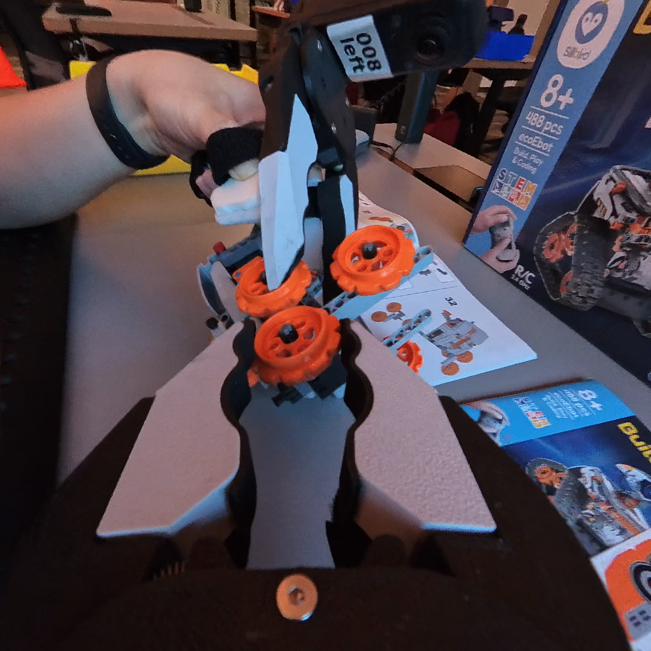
I'd like the distance from the camera to the point at (550, 68). Report lengths in cm.
approx. 32.0cm

I'd like the distance from the camera to the point at (313, 220). Report lengths in cm.
approx. 24.3cm

I'd like the distance from the camera to the point at (630, 497). Report lengths in cm.
approx. 21.2cm

I'd like the distance from the camera to the point at (26, 285). Report lengths in cm.
approx. 27.2cm

I'd like the distance from the camera to the point at (619, 98). Report lengths in cm.
approx. 28.0cm

